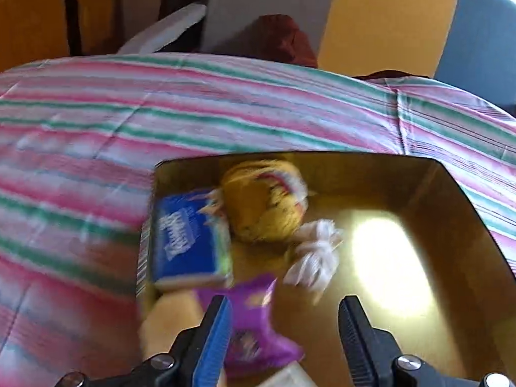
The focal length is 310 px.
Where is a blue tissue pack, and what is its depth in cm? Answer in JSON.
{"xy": [186, 242], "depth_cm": 20.6}
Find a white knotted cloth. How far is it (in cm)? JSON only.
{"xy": [314, 255], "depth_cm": 21.4}
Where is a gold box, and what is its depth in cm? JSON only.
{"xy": [508, 272], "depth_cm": 21.2}
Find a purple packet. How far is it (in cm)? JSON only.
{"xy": [251, 322], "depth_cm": 17.2}
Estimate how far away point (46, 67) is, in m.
0.409
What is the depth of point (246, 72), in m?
0.435
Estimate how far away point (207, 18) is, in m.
0.804
